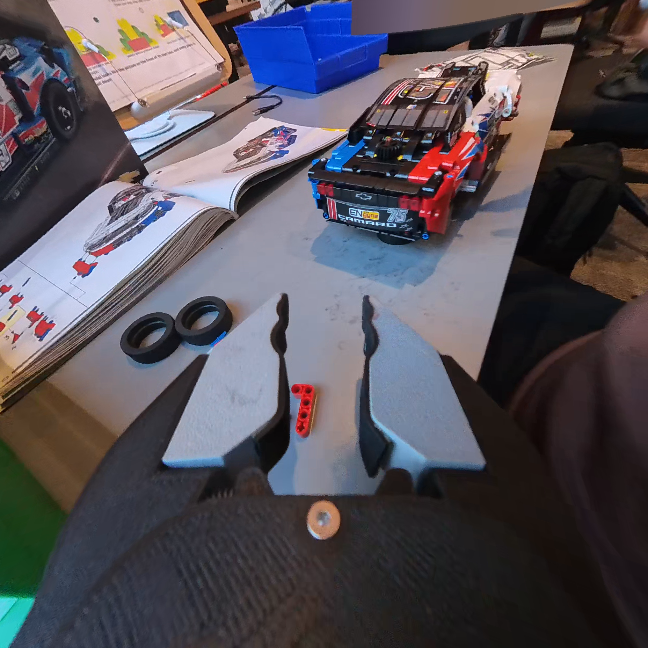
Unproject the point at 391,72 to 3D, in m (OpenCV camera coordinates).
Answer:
(0.147, -0.541, 0.601)

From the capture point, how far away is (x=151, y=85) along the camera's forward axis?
45.5cm

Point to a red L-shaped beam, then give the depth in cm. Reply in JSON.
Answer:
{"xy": [304, 408], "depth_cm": 17.5}

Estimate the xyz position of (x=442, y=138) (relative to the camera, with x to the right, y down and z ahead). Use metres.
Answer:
(0.096, -0.151, 0.226)

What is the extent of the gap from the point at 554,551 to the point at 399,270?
216 millimetres

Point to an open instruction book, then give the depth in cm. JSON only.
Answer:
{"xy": [118, 234], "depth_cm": 30.1}

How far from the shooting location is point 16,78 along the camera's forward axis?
11.53 inches

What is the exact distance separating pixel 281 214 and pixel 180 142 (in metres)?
0.369

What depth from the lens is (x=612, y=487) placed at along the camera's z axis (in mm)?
143

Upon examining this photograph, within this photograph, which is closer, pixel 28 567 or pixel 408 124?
pixel 28 567

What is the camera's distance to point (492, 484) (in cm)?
5.9

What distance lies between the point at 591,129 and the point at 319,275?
116.2 cm

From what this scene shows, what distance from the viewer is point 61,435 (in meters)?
0.196

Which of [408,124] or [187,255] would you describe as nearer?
[408,124]

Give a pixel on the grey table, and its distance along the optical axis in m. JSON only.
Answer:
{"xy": [274, 249], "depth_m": 0.289}

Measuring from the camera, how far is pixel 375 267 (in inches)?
9.90

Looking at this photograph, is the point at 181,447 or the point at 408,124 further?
the point at 408,124

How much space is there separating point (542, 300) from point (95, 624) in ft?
1.316

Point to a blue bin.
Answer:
[310, 53]

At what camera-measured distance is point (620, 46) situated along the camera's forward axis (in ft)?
4.281

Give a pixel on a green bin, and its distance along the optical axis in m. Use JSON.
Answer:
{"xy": [13, 496], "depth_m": 0.143}

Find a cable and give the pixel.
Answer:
(279, 102)

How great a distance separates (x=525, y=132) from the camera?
0.358m
